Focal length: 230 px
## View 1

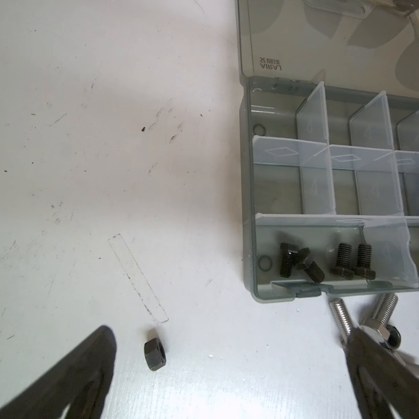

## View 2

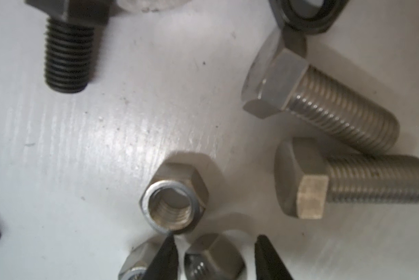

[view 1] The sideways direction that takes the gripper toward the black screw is right.
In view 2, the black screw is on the left.
